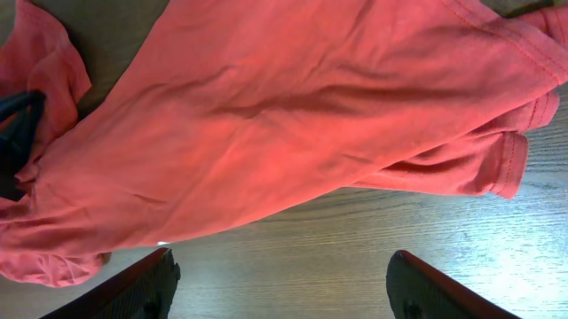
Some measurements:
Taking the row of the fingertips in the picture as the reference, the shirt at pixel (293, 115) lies above it.
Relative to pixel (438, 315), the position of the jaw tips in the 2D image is higher.
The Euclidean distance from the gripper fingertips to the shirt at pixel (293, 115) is 17.8 cm.
